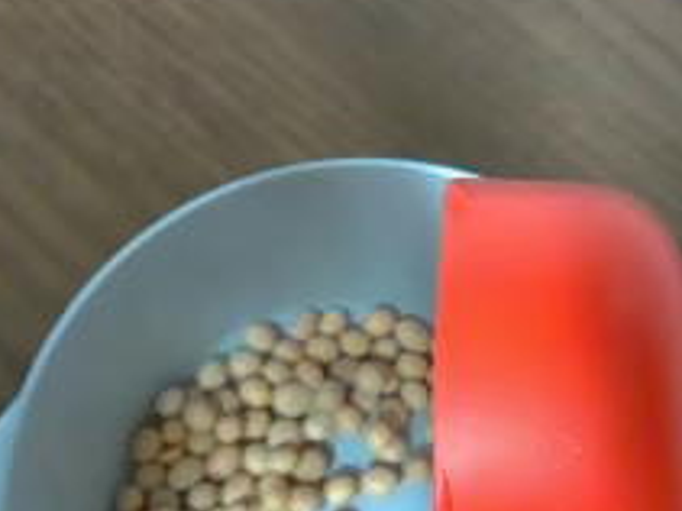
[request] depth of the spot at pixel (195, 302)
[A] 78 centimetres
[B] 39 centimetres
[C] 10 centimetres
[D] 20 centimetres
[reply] [D] 20 centimetres
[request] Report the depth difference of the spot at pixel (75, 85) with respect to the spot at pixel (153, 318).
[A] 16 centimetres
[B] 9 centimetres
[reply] [B] 9 centimetres
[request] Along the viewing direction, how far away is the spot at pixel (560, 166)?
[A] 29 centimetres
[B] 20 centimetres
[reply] [A] 29 centimetres
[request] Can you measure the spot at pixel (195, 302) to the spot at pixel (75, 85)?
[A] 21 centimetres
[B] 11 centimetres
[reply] [B] 11 centimetres
